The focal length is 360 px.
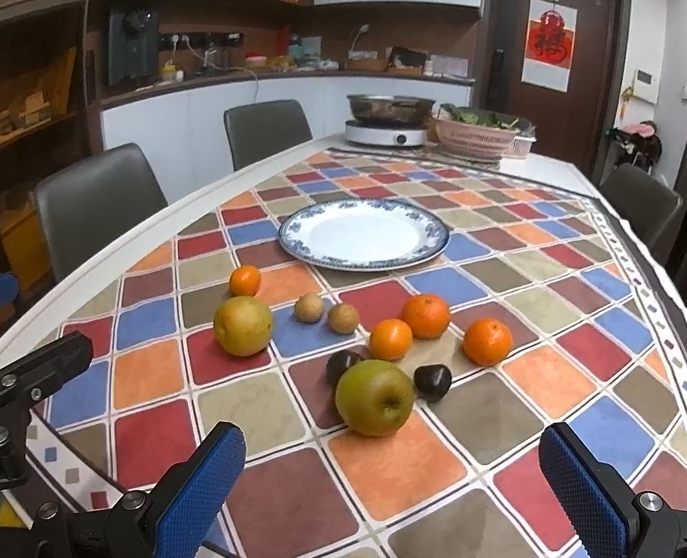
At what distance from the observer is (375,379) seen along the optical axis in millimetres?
204

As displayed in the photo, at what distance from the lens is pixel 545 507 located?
0.159 m

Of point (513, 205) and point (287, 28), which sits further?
point (287, 28)

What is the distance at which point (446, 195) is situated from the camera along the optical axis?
0.621 m

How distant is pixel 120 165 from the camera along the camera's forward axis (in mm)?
827

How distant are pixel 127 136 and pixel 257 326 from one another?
104.7cm

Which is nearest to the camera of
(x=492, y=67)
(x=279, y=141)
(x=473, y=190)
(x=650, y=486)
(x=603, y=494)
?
(x=603, y=494)

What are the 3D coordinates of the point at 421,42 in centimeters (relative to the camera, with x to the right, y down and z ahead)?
(44.4, -158.2, 194.5)

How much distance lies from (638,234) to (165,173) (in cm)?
142.1

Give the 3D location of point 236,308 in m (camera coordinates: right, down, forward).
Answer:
(-0.083, 0.021, 0.268)

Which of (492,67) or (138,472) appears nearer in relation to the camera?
(138,472)

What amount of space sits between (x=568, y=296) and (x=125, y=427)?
459mm

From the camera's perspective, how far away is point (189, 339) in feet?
0.995

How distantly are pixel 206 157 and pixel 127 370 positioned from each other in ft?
4.034

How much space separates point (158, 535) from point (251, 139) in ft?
3.691

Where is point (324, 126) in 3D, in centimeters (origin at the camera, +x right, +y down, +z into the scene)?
(-14.3, -98.2, 215.1)

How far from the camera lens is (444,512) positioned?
0.168m

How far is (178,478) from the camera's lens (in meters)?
0.074

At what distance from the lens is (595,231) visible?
1.761ft

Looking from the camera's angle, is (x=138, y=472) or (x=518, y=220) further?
(x=518, y=220)

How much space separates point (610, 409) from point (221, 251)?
46.2 centimetres

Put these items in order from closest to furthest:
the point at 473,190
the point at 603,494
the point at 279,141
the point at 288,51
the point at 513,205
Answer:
the point at 603,494 < the point at 513,205 < the point at 473,190 < the point at 279,141 < the point at 288,51

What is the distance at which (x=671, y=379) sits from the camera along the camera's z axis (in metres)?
0.234
